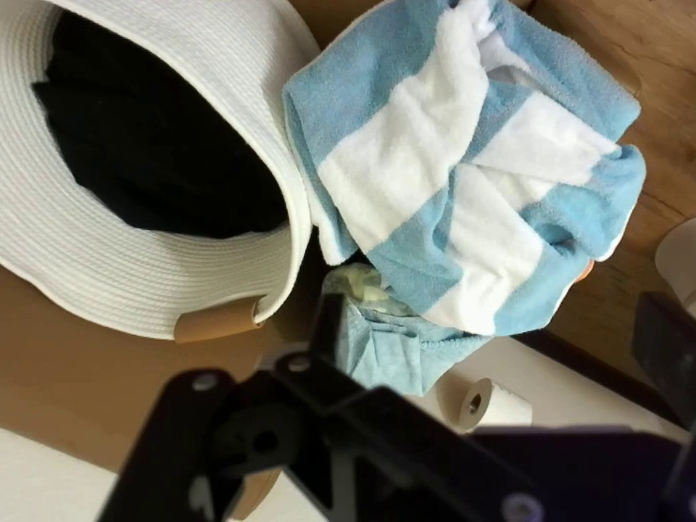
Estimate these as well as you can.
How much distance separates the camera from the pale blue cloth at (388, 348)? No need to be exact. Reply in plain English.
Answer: 70 cm, roughly.
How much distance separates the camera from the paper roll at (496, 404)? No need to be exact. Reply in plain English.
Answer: 104 cm, roughly.
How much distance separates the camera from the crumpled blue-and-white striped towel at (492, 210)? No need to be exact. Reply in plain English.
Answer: 53 cm, roughly.
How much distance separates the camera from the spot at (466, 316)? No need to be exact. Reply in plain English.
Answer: 62 cm, roughly.
